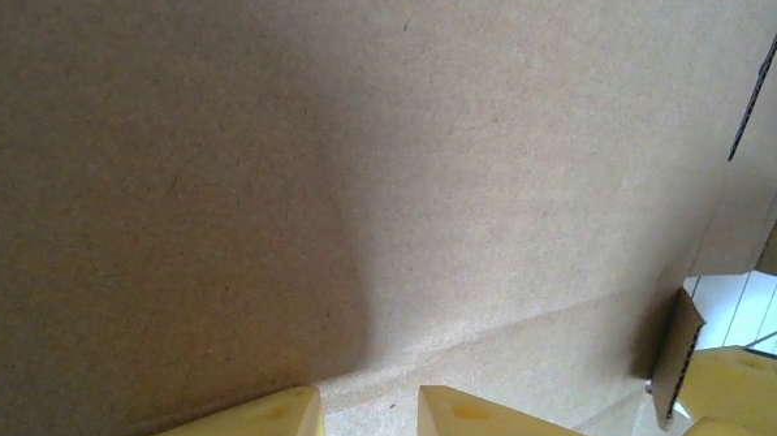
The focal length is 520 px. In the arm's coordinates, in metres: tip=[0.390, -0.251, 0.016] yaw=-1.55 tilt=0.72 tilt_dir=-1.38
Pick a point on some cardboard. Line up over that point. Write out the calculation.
Cardboard: at (355, 152)
Spot straight below the gripper: (342, 390)
Gap right in the picture ≈ 0.003 m
Gap up in the picture ≈ 0.046 m
Picture right, in the arm's axes = (cos(yaw), sin(yaw)) = (cos(-1.55), sin(-1.55)) = (0.021, -1.000)
Picture up, in the arm's axes = (-sin(yaw), cos(yaw)) = (1.000, 0.021)
Move = gap right × picture right + gap up × picture up = 0.003 × (0.021, -1.000) + 0.046 × (1.000, 0.021) = (0.046, -0.002) m
Target = tip + move = (0.390, -0.251) + (0.046, -0.002) = (0.436, -0.253) m
Length of the move = √(0.046² + (-0.002)²) = 0.046 m
Lined up to begin with (within 0.02 m)? 0.046 ≥ 0.02, so no
